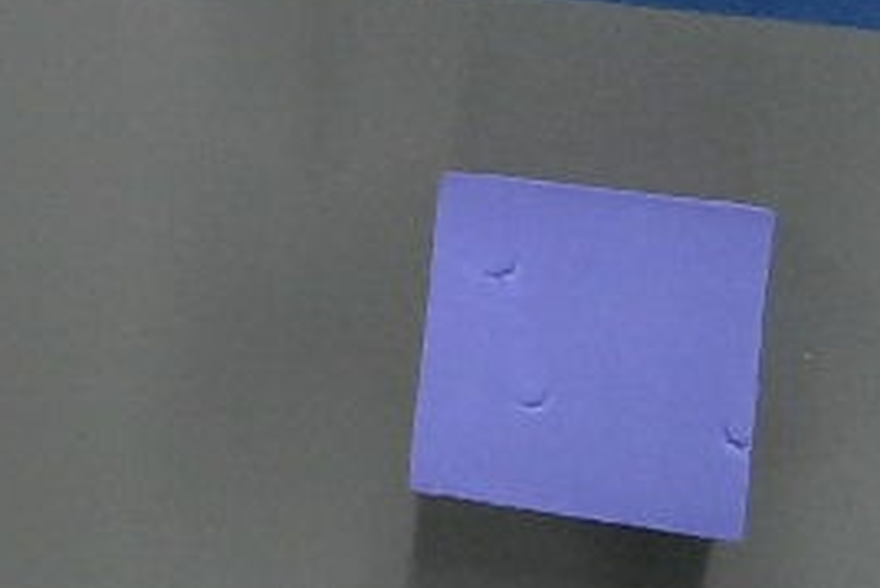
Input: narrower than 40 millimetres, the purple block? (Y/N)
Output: N
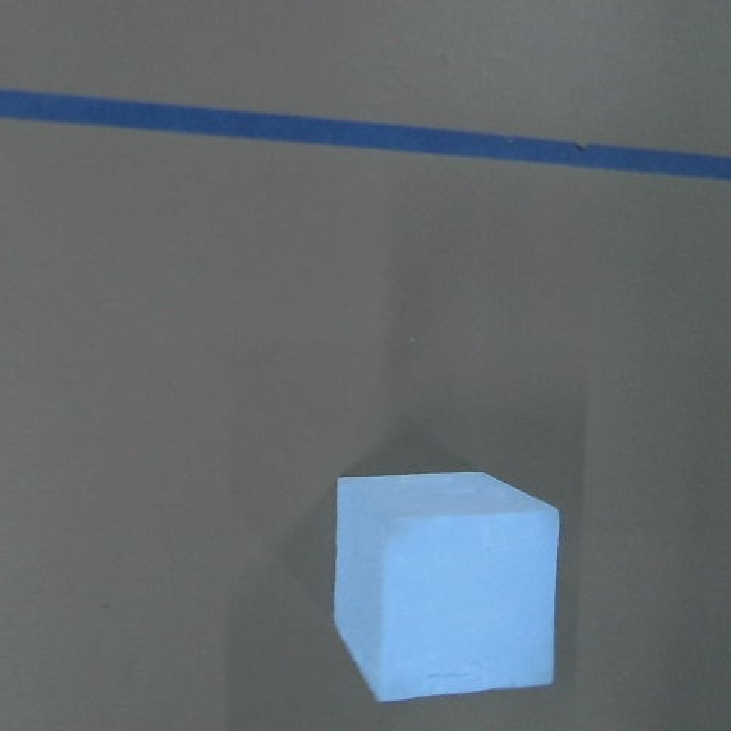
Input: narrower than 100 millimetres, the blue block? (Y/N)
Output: Y
